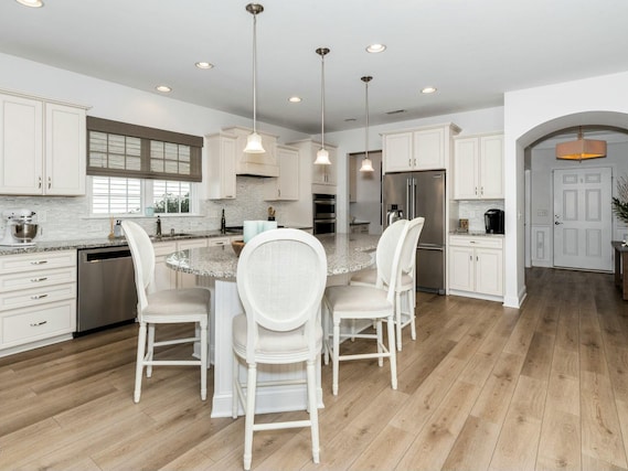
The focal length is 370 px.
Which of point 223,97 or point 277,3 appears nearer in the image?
point 277,3

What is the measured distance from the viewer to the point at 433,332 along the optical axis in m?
3.54

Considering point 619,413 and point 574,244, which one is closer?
point 619,413

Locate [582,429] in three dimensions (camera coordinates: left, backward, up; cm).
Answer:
(-142, -195, -103)

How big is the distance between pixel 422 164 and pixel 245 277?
4246 millimetres

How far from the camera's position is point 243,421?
2.05m

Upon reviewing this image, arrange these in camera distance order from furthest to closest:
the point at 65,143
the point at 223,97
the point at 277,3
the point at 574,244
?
the point at 574,244
the point at 223,97
the point at 65,143
the point at 277,3

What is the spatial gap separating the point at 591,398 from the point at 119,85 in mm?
5099

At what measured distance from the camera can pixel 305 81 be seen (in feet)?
13.5

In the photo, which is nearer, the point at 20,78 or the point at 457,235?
the point at 20,78

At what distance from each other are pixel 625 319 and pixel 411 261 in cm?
267

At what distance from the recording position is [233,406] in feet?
6.83

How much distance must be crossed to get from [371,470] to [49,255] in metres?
3.07

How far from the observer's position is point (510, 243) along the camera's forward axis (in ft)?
15.0

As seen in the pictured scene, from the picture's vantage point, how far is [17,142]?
126 inches

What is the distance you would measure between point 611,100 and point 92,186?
18.3 ft

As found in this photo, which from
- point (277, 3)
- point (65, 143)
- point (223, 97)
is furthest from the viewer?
point (223, 97)

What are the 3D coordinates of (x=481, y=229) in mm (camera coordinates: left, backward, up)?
(-2437, -5371, 80)

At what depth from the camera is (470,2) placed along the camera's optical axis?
101 inches

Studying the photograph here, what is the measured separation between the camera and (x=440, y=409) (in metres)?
2.16

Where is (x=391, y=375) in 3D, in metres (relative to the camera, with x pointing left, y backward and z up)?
(-0.54, -2.56, -0.97)

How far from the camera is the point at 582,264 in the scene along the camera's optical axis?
7.01 m

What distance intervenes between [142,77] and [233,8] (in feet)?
5.99
